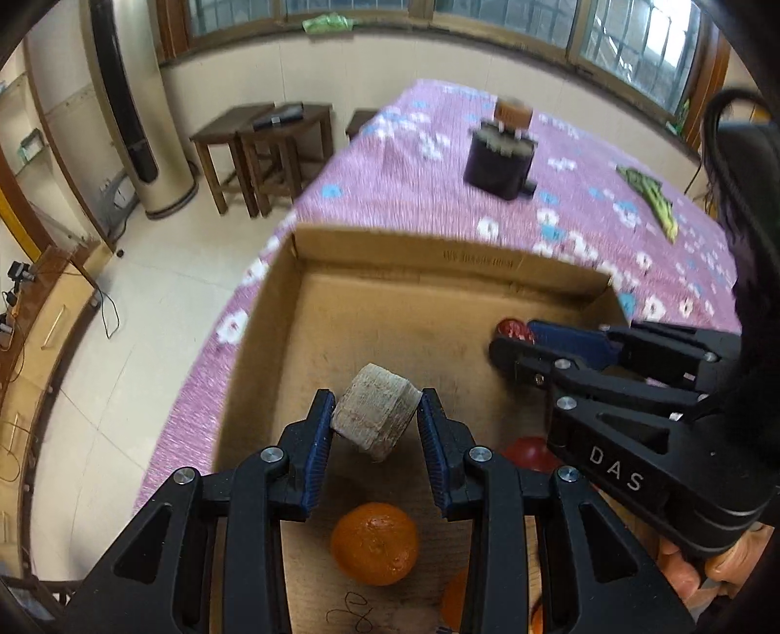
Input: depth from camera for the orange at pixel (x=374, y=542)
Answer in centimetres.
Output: 8.3 centimetres
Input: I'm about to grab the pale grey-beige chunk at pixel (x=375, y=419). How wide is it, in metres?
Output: 0.026 metres
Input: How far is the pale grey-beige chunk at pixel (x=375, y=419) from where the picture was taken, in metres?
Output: 0.099 metres
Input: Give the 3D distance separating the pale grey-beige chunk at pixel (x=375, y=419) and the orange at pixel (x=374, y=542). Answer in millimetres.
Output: 45 millimetres
